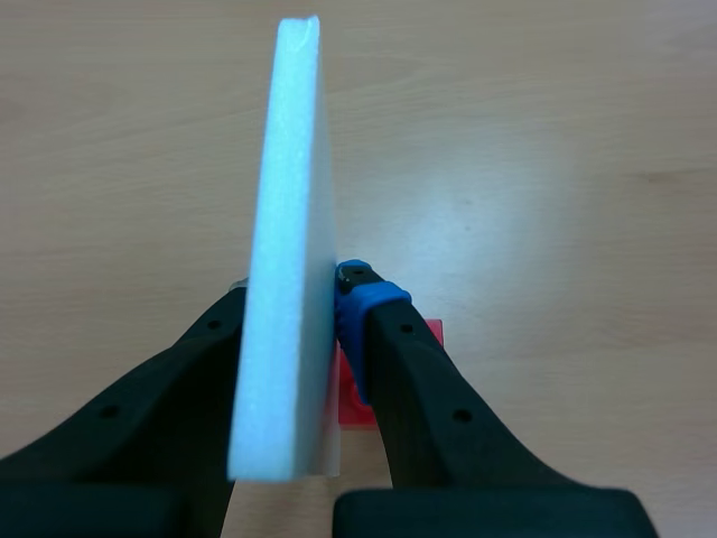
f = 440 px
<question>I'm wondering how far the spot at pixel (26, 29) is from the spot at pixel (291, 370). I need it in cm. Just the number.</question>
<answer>31.7</answer>
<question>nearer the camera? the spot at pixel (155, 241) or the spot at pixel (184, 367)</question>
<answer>spot at pixel (184, 367)</answer>
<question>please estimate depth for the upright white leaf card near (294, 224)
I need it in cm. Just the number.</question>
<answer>7.2</answer>
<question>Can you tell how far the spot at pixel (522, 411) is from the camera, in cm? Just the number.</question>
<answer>16.3</answer>
